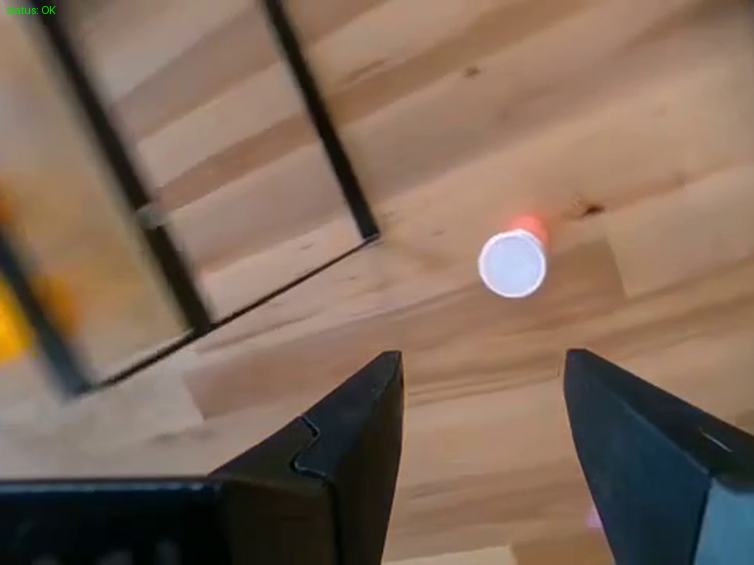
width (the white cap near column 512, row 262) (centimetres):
2.6
